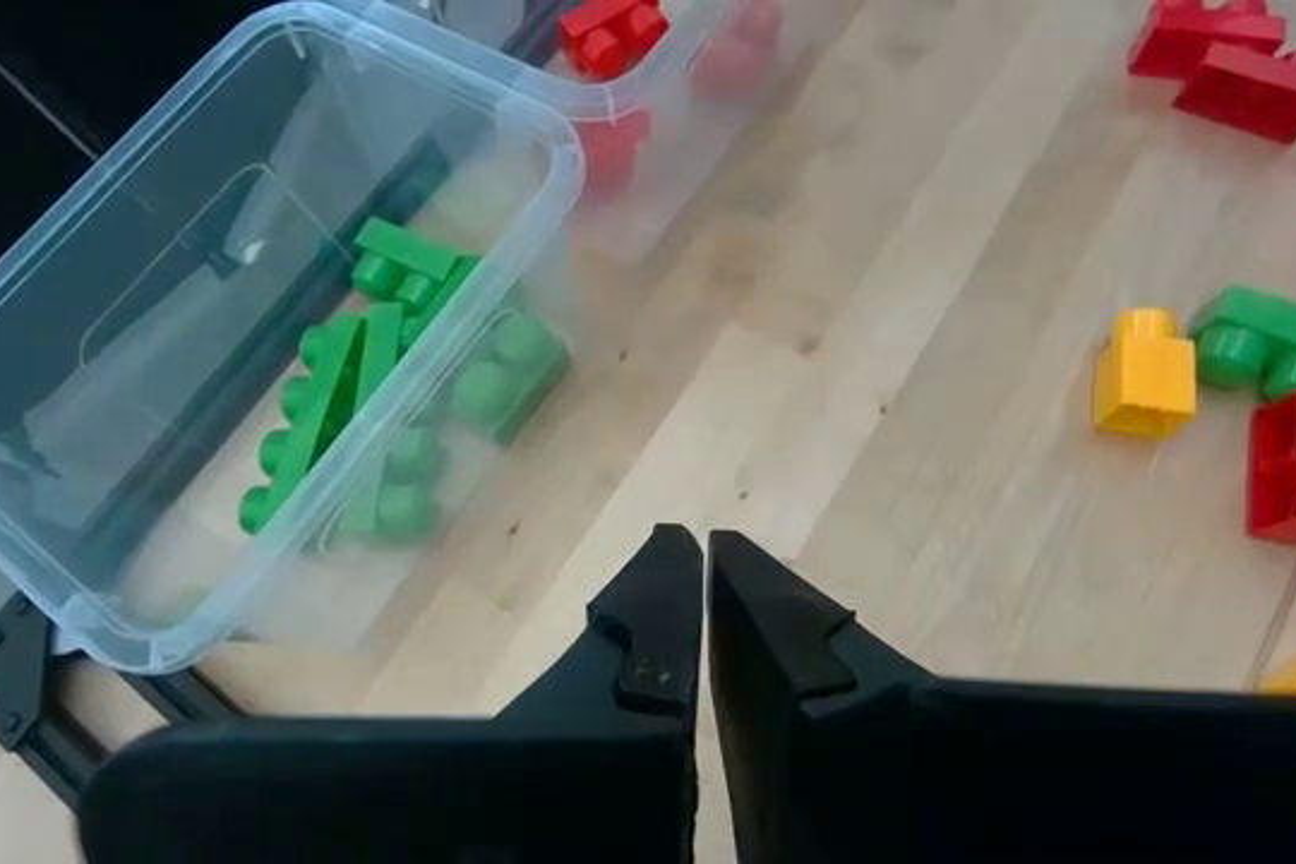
Question: how far away is the yellow block at (1146, 368) from the camera in this shot
No need to be exact. Reply in plain English.
Answer: That's 36 cm.

Question: How long is the yellow block at (1146, 368) in reality? No need to be exact. Reply in plain English.
Answer: It measures roughly 6 cm.

Question: Depth estimate for the green block at (1275, 344), please. No need to be exact. Reply in plain English.
Answer: Roughly 36 cm.

